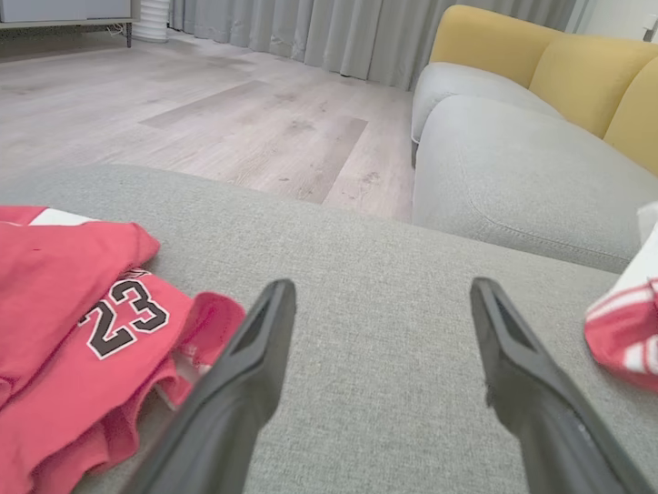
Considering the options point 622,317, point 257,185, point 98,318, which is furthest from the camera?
point 257,185

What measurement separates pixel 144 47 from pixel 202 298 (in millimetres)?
3013

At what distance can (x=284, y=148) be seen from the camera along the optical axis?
5.535 feet

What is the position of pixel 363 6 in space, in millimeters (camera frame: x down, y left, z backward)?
(-1765, -262, -3278)

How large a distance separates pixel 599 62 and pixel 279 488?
6.370 feet

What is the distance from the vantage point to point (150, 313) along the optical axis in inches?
8.90

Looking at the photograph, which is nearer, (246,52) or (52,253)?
(52,253)

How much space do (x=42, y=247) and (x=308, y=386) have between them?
0.473 ft

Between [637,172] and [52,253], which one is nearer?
[52,253]

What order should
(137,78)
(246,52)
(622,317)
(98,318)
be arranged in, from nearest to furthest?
(98,318)
(622,317)
(137,78)
(246,52)

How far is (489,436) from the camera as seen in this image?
0.206 m

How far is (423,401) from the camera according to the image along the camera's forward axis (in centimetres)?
21.9

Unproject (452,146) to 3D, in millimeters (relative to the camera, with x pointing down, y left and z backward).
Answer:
(-220, -269, -950)

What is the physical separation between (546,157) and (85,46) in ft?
8.404

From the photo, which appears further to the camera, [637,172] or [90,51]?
[90,51]

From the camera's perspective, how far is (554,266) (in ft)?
1.317

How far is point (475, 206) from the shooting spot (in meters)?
0.635

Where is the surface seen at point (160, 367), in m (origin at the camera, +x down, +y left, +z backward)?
(0.048, 0.067, -0.184)

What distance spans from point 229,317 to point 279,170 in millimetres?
1318

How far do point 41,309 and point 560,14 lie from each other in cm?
378.8

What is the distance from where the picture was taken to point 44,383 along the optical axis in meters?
0.192

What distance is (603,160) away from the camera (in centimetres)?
92.1

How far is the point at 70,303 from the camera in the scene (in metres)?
0.212
